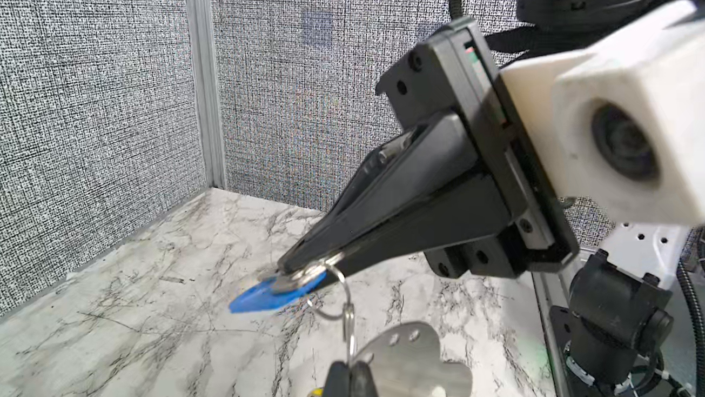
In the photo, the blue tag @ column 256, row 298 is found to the left of the gripper.
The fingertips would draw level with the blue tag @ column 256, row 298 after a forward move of 0.034 metres.
